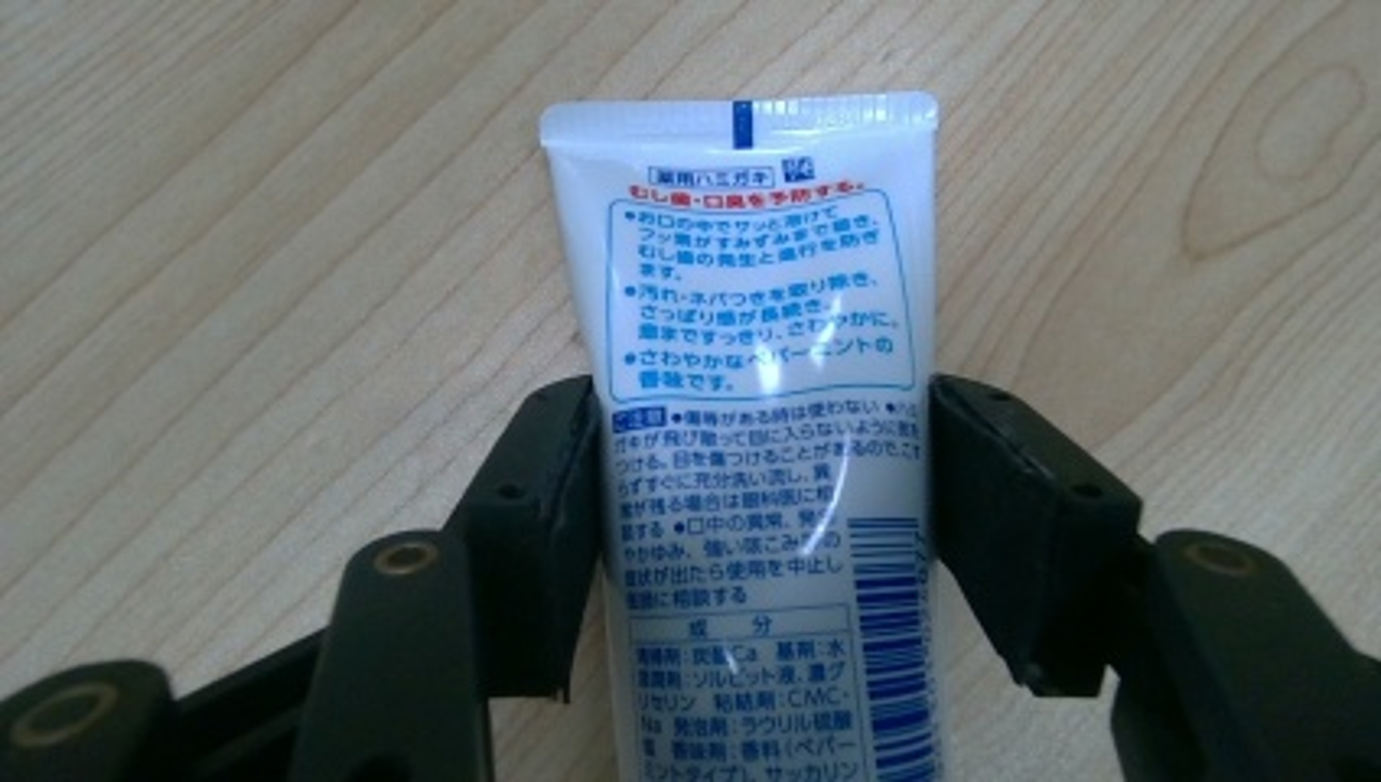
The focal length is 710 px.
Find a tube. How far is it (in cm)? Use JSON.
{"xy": [744, 206], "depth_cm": 8.9}
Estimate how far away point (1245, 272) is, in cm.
11.6
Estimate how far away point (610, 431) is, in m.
0.08
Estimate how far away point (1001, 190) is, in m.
0.12
